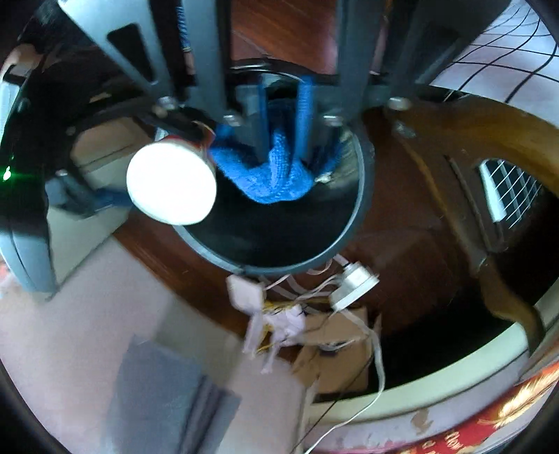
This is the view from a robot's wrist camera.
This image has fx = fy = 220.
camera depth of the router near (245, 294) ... 601 millimeters
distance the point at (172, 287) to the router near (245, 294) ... 264 millimeters
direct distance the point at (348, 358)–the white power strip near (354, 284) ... 418 millimeters
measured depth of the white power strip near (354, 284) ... 504 millimeters
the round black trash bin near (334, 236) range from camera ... 233 millimeters
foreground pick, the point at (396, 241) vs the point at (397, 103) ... the point at (397, 103)
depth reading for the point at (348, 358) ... 667 millimeters
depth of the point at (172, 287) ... 621 millimeters
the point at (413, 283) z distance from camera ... 547 millimeters
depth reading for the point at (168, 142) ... 116 millimeters
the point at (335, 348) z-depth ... 655 millimeters
